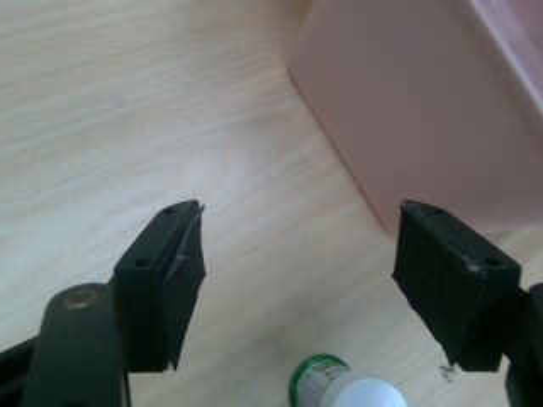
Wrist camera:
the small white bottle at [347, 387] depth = 0.156 m.
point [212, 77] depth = 0.225 m.
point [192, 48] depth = 0.225 m.
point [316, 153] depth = 0.234 m.
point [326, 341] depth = 0.213 m.
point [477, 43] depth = 0.120 m.
